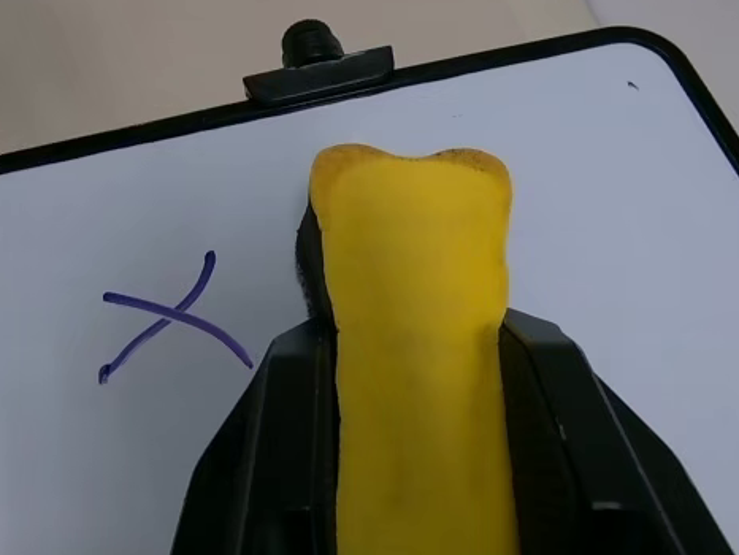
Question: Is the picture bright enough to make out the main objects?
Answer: Yes, the lighting is soft but the main objects are easy to make out.

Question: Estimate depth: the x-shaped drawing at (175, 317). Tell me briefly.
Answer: Relative to the camera, the x-shaped drawing at (175, 317) sits at a depth of 11.2 centimetres.

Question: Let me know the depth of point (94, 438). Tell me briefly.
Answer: In this image, the depth of point (94, 438) is roughly 10.3 centimetres.

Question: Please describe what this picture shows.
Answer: A black gripper holds a yellow block-like object with a dark side over a white board that has a black frame and a purple mark drawn on it.

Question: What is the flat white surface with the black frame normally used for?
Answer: It is normally used for writing or drawing on with markers that can be wiped off.

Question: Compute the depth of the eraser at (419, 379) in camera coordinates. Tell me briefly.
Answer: From where the picture was taken, the eraser at (419, 379) is about 8.8 centimetres away.

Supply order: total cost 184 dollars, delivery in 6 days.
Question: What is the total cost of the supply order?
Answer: The total cost is 184 dollars.

